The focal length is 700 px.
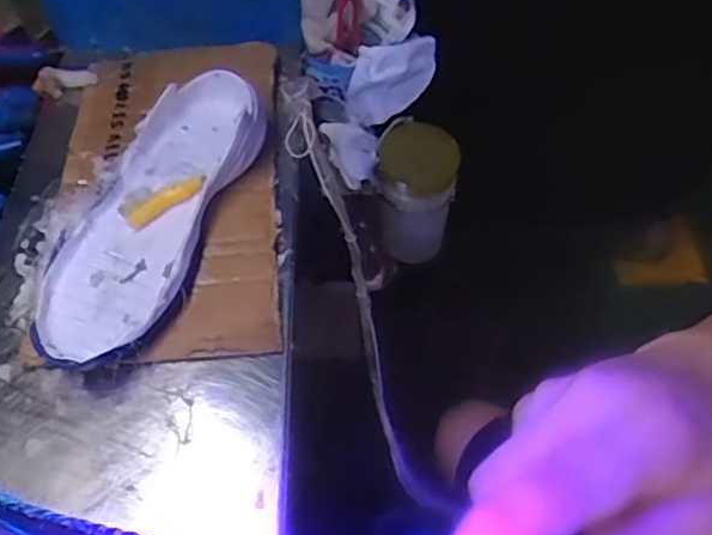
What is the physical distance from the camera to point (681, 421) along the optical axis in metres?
0.201

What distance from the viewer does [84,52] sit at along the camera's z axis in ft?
2.256

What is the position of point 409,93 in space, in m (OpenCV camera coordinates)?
(0.052, -0.168, 0.681)

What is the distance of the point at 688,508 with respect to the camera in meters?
0.203

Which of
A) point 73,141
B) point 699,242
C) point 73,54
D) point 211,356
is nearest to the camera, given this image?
point 211,356

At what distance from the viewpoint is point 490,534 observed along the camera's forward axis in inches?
6.85

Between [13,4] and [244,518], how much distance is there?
1.848 feet

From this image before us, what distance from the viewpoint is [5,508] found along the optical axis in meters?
0.181

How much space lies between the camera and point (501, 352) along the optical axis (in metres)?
1.730

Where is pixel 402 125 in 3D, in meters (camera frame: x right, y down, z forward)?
(0.045, -0.138, 0.680)

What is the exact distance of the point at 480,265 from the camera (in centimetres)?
159.3

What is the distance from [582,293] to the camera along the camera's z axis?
61.03 inches

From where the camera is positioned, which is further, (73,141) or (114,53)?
(114,53)

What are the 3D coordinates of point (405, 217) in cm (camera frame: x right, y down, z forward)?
(4.9, -5.0, 69.8)

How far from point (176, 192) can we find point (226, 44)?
0.818 feet

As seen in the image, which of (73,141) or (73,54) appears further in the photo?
(73,54)

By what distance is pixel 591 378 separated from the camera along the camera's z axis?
0.221 m

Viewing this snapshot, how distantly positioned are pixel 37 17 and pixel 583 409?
27.13 inches

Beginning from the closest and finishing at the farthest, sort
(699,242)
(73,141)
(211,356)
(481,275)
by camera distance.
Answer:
1. (211,356)
2. (73,141)
3. (699,242)
4. (481,275)

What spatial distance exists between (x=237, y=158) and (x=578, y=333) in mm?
1250

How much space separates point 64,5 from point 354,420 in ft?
2.441

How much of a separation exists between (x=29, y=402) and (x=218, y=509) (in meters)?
0.153
